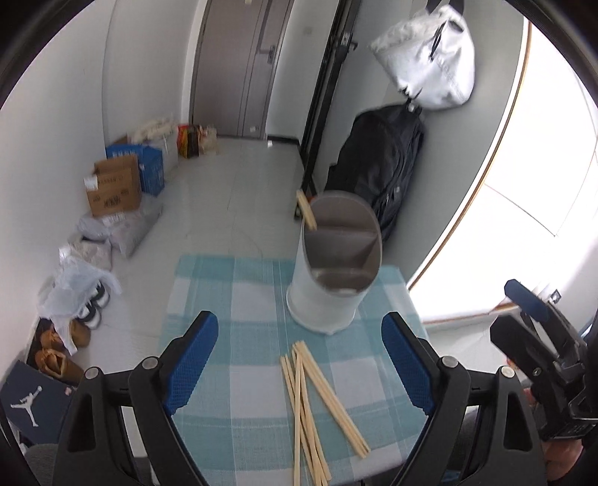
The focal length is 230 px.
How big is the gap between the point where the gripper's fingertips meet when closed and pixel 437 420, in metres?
0.097

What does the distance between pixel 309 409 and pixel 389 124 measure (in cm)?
56.7

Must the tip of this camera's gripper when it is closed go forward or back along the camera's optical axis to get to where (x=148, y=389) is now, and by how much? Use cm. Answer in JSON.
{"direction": "back", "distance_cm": 7.9}

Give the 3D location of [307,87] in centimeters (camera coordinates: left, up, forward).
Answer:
(-9.1, 169.5, 188.6)

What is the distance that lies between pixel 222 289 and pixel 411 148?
50.2 cm

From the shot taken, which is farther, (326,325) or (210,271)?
(210,271)

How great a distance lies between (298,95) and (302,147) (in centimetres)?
58.8

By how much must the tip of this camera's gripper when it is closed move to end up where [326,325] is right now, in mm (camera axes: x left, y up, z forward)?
(-41, -66, 186)

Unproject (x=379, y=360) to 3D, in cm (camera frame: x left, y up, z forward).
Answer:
(-12.5, -16.1, 31.3)

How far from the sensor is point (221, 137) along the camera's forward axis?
214.2cm

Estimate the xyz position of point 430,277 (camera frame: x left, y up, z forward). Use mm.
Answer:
(-347, -58, 532)

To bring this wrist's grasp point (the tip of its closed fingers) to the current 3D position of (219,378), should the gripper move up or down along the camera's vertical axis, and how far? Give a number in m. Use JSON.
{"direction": "down", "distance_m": 0.122}

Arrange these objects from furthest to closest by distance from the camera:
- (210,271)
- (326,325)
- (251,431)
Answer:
(210,271), (326,325), (251,431)

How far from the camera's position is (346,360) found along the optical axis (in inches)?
12.06

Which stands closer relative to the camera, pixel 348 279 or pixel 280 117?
pixel 348 279

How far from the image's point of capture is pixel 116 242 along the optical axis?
761 millimetres

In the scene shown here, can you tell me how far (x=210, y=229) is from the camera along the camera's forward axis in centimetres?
107.4

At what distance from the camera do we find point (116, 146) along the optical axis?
822 mm

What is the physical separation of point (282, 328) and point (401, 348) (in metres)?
0.264

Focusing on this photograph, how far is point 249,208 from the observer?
50.19 inches

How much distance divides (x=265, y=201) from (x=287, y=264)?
3.275ft

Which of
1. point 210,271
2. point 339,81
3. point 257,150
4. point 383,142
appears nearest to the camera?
point 210,271

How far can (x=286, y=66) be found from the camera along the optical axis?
1706mm

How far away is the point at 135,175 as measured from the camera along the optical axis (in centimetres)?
81.8

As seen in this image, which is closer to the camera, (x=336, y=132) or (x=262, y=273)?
(x=262, y=273)

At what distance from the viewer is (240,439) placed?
198 millimetres

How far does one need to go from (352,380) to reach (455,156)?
1.557 feet
